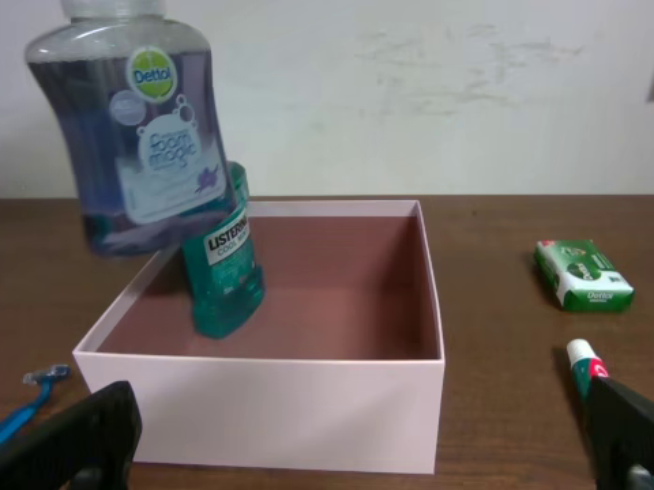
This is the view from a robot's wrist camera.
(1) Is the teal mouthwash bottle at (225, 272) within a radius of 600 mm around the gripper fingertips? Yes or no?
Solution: Yes.
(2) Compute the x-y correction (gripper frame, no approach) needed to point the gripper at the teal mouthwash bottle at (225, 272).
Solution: Left by 100 mm, down by 95 mm.
